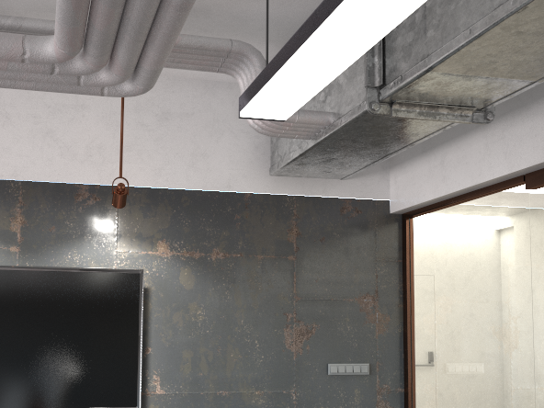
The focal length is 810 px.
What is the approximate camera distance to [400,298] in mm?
6107

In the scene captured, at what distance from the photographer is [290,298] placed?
5869mm

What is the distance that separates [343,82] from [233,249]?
1703 millimetres

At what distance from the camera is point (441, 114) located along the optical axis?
4.17m

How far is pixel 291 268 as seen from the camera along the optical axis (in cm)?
591

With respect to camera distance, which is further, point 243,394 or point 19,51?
point 243,394

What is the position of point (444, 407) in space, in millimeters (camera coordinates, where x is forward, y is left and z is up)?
(5460, -1165, -1376)

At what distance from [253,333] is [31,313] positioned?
5.00ft

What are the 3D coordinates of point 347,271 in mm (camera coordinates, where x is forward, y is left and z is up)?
(6019, -561, -501)

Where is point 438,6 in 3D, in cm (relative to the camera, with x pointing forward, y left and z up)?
(353, -71, 84)

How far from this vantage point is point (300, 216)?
19.6 ft

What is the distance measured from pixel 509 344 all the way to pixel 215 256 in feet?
6.90

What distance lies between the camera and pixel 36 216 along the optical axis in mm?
5463

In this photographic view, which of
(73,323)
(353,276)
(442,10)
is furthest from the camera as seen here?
(353,276)

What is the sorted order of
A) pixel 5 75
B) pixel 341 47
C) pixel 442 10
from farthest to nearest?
pixel 5 75, pixel 442 10, pixel 341 47

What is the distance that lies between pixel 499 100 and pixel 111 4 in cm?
195

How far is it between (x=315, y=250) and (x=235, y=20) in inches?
74.7

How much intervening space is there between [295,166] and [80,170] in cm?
148

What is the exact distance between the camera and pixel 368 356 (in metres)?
5.97

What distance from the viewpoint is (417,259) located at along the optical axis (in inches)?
235

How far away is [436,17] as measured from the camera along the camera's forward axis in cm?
355

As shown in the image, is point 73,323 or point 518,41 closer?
point 518,41

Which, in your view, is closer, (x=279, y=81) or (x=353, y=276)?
(x=279, y=81)
